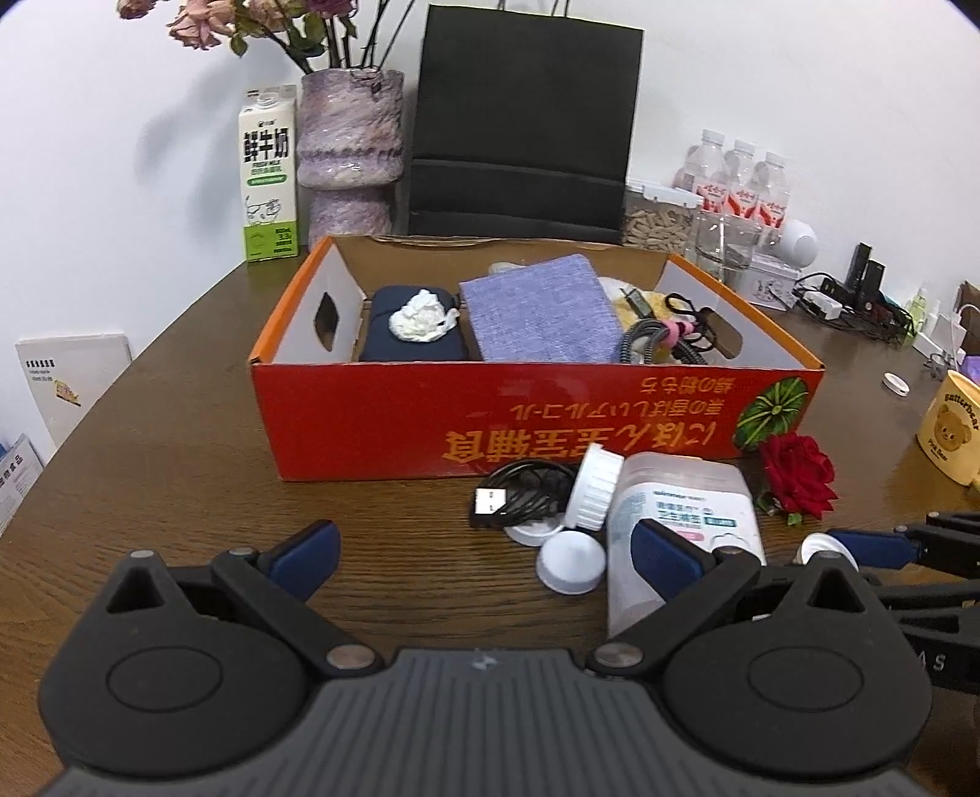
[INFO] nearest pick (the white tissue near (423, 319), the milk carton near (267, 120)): white tissue
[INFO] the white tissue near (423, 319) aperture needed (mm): 35
